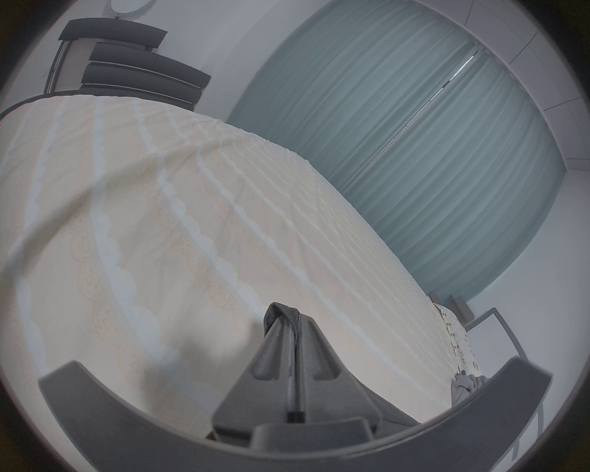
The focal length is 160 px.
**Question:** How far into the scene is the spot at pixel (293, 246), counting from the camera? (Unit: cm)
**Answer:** It's 22.7 cm away.

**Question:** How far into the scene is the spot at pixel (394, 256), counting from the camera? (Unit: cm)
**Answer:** Maybe 93.5 cm.

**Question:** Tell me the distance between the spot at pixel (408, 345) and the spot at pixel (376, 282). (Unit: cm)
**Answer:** The distance is about 16.6 cm.

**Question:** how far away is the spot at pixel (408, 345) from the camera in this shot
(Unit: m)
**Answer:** 0.253 m from the camera.

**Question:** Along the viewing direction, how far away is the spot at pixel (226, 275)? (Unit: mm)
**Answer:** Somewhere near 130 mm.

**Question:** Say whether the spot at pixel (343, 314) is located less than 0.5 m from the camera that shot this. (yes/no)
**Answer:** Yes

